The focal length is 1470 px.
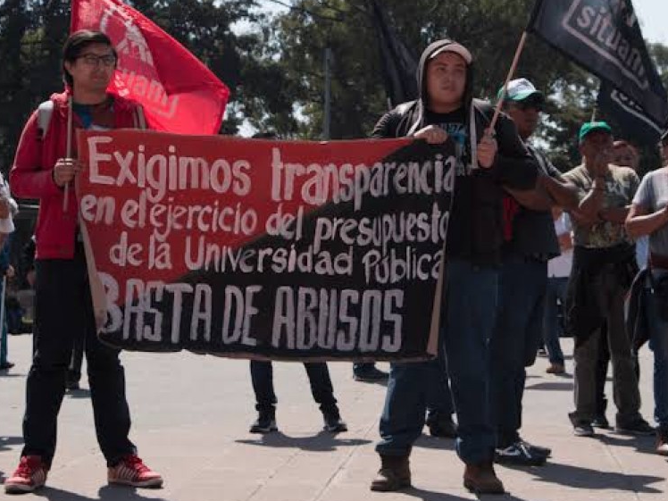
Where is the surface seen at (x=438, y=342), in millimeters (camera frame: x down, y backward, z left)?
(395, -6317, -446)

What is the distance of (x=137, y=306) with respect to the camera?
252 inches

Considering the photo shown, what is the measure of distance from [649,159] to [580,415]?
146 ft

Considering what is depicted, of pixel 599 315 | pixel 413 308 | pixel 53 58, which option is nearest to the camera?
pixel 413 308

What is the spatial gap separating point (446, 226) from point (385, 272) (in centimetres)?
34

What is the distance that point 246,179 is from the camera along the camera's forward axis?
6429 millimetres

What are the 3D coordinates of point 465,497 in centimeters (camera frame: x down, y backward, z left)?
(106, -630, -56)

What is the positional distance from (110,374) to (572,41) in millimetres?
2629

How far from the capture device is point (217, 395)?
1147cm

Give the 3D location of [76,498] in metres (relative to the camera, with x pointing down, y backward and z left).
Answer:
(1.06, -6.27, 1.10)

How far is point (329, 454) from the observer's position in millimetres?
7835

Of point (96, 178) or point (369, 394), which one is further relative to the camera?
point (369, 394)

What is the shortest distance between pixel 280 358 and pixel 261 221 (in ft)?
1.98

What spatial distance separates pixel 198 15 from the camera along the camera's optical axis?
52.5 m

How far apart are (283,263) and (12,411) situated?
15.2ft

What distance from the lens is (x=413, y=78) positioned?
20.2 metres

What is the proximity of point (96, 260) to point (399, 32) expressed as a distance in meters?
37.6

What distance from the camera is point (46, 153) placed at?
6553 mm

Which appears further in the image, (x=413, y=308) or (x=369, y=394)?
(x=369, y=394)

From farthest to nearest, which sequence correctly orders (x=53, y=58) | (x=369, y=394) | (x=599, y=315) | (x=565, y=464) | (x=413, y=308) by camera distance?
(x=53, y=58), (x=369, y=394), (x=599, y=315), (x=565, y=464), (x=413, y=308)

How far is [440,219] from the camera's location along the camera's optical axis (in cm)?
629

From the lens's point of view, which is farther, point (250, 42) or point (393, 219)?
point (250, 42)

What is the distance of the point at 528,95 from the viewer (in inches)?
307
